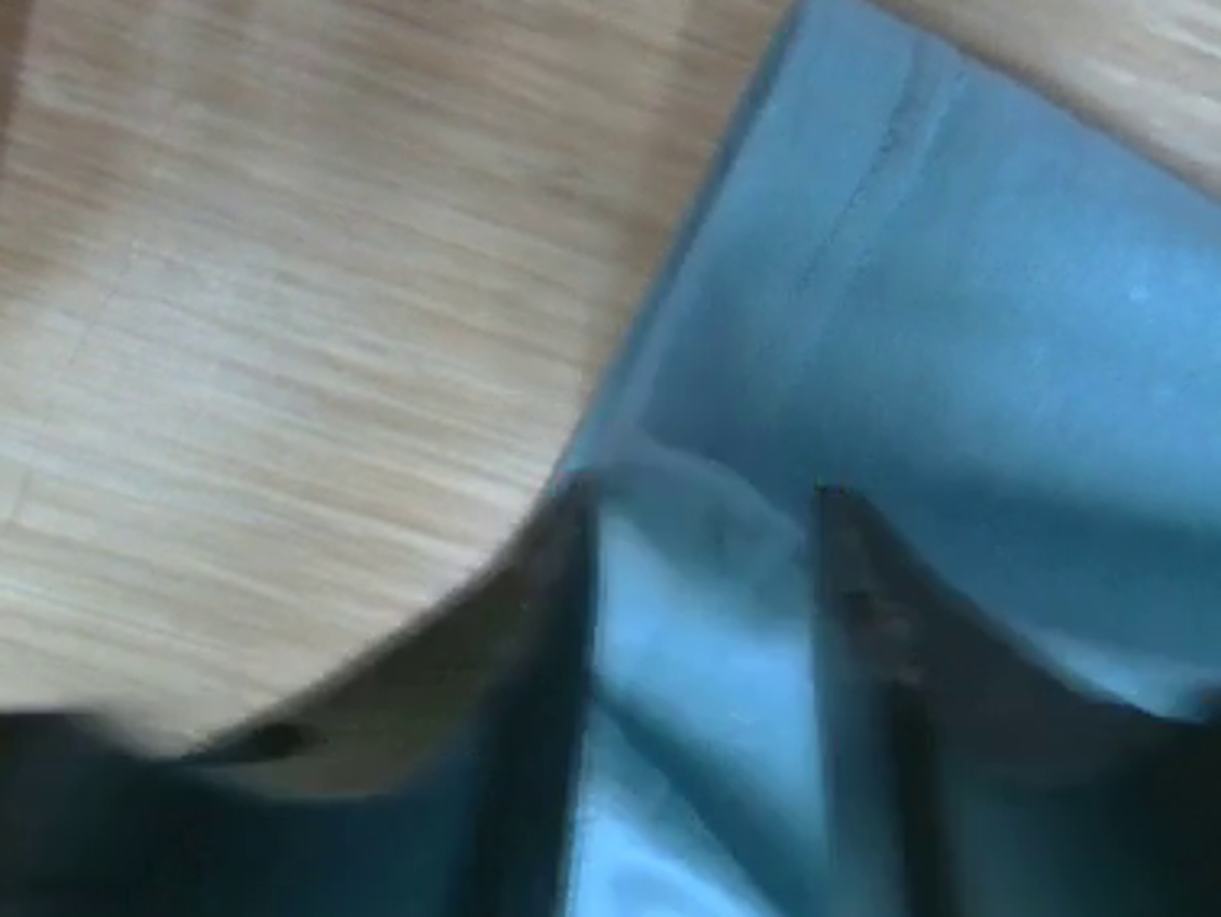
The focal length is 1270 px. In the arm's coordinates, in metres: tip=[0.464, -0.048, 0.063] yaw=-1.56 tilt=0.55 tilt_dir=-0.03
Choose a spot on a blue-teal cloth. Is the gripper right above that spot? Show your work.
Blue-teal cloth: at (1212, 463)
Going straight down, the gripper lands at: (705, 380)
Error right in the picture: about 0.078 m
Error up in the picture: about -0.013 m
Picture right, in the arm's axes = (cos(yaw), sin(yaw)) = (cos(-1.56), sin(-1.56)) = (0.011, -1.000)
Picture up, in the arm's axes = (-sin(yaw), cos(yaw)) = (1.000, 0.011)
Move = error right * picture right + error up * picture up = 0.078 * (0.011, -1.000) + (-0.013) * (1.000, 0.011) = (-0.012, -0.078) m
New position = tip + move = (0.464, -0.048) + (-0.012, -0.078) = (0.452, -0.126) m
Length of the move = sqrt((-0.012)^2 + (-0.078)^2) = 0.079 m
Lined up (within 0.02 m)? 0.079 >= 0.02, so no
